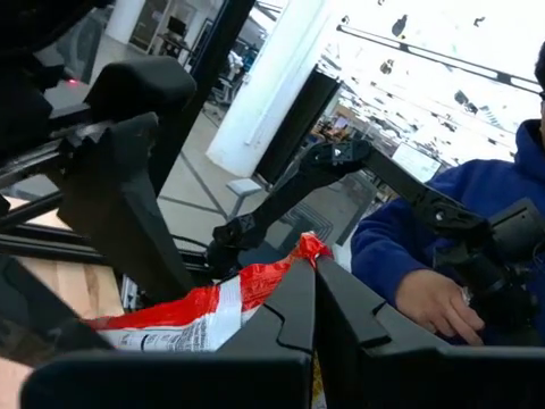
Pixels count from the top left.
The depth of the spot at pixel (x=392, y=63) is 4.22 meters.
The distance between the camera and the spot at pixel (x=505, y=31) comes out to 3.47 meters.
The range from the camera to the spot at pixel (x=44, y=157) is 0.14 meters.
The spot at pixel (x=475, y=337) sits 0.46 meters from the camera.
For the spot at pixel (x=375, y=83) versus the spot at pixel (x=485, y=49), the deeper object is the spot at pixel (x=375, y=83).
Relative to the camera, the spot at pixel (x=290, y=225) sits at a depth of 2.08 meters.
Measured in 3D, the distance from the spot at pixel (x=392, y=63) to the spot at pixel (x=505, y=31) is 1.13 meters.
